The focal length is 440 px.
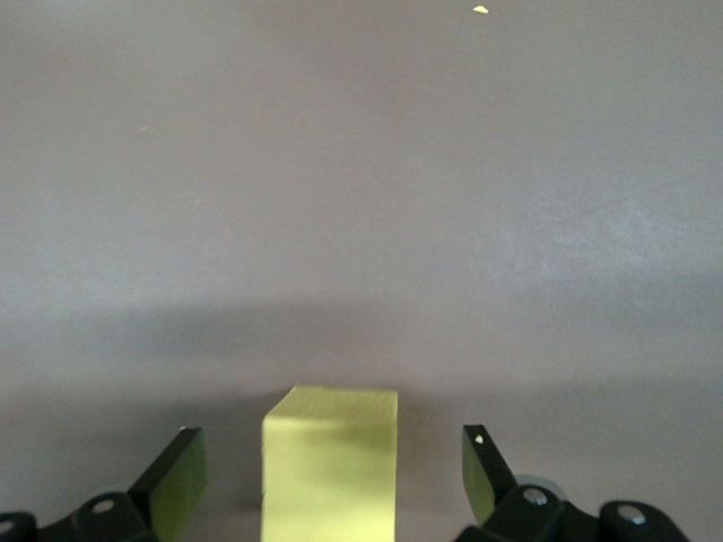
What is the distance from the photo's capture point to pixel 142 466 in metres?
0.257

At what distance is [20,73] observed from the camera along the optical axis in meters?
0.271

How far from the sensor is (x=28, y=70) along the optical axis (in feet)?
0.887

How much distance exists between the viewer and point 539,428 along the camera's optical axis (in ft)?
0.785

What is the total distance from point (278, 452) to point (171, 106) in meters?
0.209

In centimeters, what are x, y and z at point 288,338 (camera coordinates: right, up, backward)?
(-4.4, -3.8, -25.3)

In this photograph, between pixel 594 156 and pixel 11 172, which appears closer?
pixel 594 156

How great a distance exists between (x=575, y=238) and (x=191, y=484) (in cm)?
21.9

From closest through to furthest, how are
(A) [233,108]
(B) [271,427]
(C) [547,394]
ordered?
1. (B) [271,427]
2. (C) [547,394]
3. (A) [233,108]

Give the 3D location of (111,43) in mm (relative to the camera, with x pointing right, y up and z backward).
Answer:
(-156, 141, -266)

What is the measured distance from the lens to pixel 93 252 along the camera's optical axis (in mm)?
264

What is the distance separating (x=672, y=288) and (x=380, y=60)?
208 mm

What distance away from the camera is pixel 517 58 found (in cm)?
24.8

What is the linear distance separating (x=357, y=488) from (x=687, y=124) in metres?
0.258

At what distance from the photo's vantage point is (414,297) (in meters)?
0.248

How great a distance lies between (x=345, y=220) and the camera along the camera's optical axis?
0.252 m

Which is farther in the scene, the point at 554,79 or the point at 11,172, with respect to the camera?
the point at 11,172

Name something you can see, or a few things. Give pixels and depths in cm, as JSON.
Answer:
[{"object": "loose yellow block", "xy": [329, 462], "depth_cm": 19.2}]
